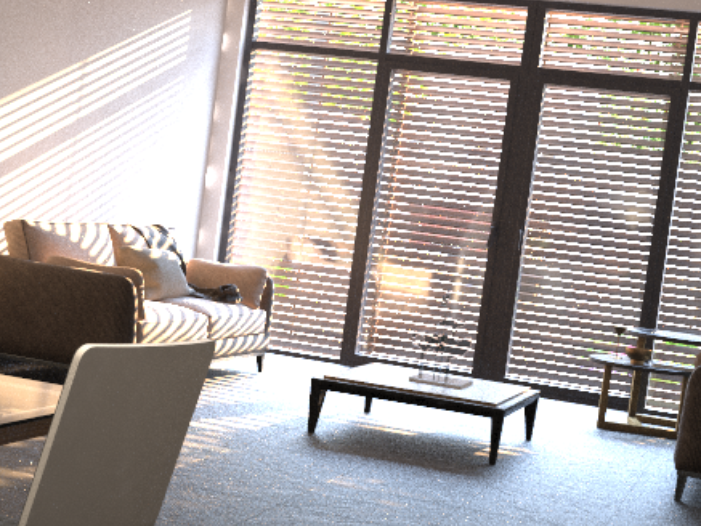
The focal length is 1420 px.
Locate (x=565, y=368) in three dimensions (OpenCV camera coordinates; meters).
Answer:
(1.59, 0.78, 10.53)

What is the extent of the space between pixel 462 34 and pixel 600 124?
1.26 meters

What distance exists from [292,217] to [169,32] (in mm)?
1815

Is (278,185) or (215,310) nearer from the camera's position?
(215,310)

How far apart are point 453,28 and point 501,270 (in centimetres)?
188

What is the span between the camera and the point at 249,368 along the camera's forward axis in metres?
10.0

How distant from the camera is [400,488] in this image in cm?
631

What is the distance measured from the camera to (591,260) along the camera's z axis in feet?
34.4

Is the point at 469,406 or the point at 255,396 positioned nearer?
the point at 469,406

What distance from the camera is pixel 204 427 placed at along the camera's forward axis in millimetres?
7265

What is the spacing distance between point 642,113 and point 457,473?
4.41 meters

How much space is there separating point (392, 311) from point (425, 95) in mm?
1677

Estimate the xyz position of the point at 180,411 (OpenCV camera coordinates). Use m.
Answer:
(-0.33, 0.29, 2.76)

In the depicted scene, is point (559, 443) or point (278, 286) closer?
point (559, 443)

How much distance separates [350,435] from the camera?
760 cm

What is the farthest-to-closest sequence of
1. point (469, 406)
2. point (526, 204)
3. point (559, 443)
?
point (526, 204)
point (559, 443)
point (469, 406)

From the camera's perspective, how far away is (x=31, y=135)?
859 centimetres

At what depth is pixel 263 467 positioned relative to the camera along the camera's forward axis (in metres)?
6.39

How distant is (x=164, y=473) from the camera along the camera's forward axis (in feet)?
9.18

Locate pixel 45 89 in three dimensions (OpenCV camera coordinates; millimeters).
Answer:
(-1860, -1061, 8678)

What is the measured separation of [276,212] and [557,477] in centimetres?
463

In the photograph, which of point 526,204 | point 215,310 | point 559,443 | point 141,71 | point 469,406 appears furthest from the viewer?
point 526,204

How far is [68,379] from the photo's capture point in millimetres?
2426
